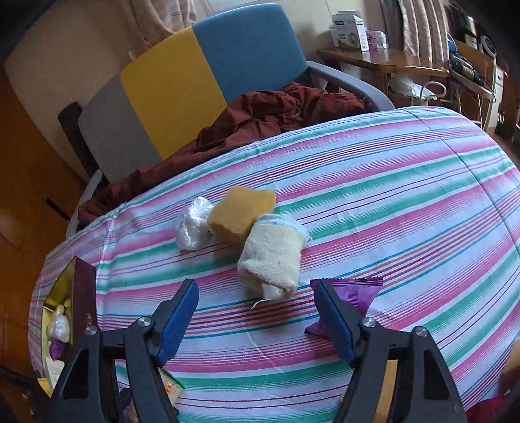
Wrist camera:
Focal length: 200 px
If the robot picked up the purple packet located at 357,293, which horizontal direction would it need to carry it to reach the maroon cloth located at 276,111?
left
With the crumpled white plastic ball located at 192,223 as the goal, is the required motion of the rolled cream sock located at 273,257 to the left or to the right in the image?
left
Going by the image alone, is the yellow sponge located at 240,215 on the right or the left of the purple packet located at 357,293?
left
